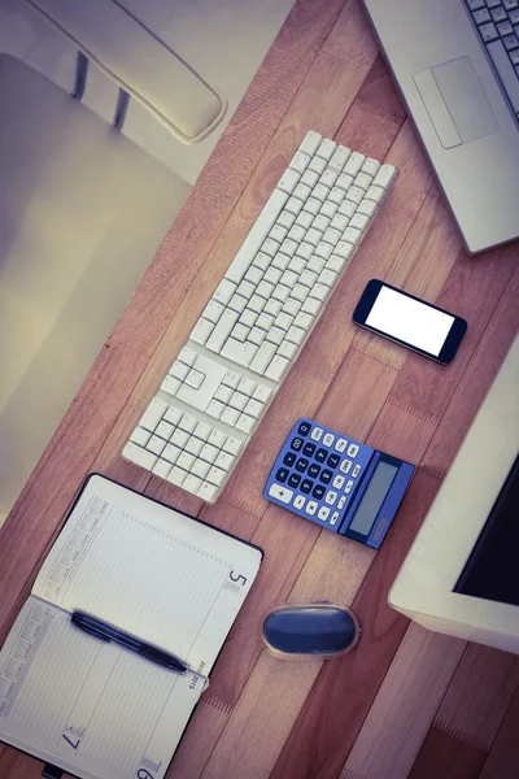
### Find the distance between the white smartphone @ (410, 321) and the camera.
~1.48 meters

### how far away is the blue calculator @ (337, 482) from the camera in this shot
~1.43 meters

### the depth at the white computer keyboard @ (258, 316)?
~1.46 meters

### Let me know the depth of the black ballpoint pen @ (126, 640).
~1.39 meters

